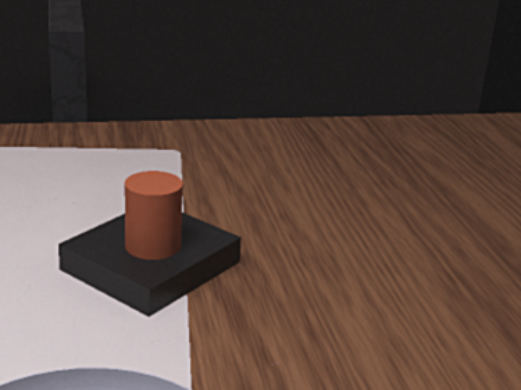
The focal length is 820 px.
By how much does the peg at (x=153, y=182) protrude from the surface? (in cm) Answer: 5.7cm
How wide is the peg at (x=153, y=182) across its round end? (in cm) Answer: 4.6cm
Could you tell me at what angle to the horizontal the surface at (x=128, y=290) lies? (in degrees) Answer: 90 degrees
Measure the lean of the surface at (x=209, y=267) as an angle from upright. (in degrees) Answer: 0 degrees
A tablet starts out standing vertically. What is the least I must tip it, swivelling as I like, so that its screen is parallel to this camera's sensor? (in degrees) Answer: 26 degrees
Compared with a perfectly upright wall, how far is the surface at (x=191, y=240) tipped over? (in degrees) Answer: 90 degrees
